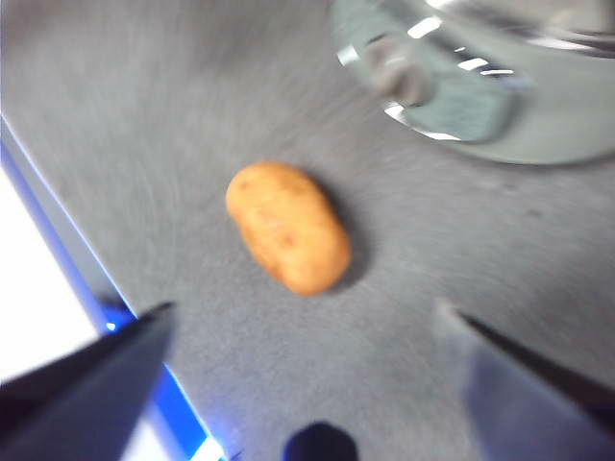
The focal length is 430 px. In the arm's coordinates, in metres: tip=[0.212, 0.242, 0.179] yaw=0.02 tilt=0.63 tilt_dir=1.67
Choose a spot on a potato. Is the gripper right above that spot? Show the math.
Potato: at (291, 230)
Where the gripper would land: (328, 339)
Error right in the image ≈ -0.023 m
Error up in the image ≈ 0.063 m
Image right, in the arm's axes = (cos(yaw), sin(yaw)) = (cos(0.02), sin(0.02)) = (1.000, 0.020)
Image up, in the arm's axes = (-sin(yaw), cos(yaw)) = (-0.020, 1.000)
Move = error right × image right + error up × image up = -0.023 × (1.000, 0.020) + 0.063 × (-0.020, 1.000) = (-0.024, 0.063) m
Target = tip + move = (0.212, 0.242) + (-0.024, 0.063) = (0.188, 0.305) m
Length of the move = √((-0.024)² + 0.063²) = 0.067 m
Lined up (within 0.02 m)? 0.067 ≥ 0.02, so no
